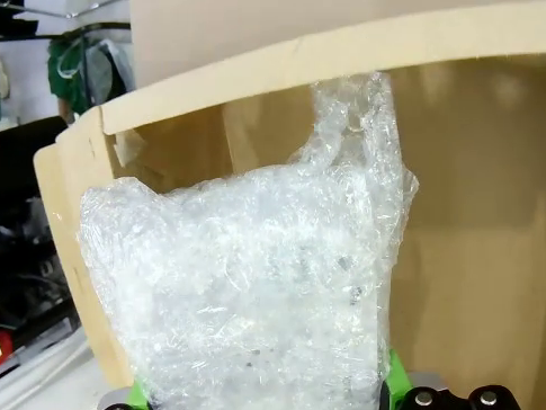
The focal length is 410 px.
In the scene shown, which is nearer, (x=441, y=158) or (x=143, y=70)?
(x=441, y=158)

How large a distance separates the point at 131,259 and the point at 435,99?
0.149 meters

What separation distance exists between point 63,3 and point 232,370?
74.84 inches

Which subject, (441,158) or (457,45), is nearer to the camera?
(457,45)

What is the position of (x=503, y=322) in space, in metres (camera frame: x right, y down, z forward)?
(0.123, 0.060, 0.187)

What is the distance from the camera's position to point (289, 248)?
0.310 feet

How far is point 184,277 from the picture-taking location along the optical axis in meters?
0.098

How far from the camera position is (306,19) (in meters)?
0.195

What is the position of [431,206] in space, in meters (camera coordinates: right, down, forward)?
(0.078, 0.000, 0.191)

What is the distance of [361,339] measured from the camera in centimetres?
10.2

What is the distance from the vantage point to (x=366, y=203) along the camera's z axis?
95 millimetres

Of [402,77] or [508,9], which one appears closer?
[508,9]

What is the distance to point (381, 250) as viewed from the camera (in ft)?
0.319

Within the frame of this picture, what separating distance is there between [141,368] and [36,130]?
1.267 metres

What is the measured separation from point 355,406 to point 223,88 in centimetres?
10.6

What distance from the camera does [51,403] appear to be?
1.171 metres

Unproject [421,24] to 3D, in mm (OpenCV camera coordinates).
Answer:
(38, -46, 92)

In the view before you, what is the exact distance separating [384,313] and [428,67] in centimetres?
12.3

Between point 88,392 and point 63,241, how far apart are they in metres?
1.218

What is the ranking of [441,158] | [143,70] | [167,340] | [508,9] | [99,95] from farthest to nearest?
[99,95], [143,70], [441,158], [167,340], [508,9]

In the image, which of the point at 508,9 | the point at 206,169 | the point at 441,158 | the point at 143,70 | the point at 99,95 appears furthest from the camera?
the point at 99,95

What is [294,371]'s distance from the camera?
10.4 cm

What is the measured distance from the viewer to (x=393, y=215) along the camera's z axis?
0.324 feet
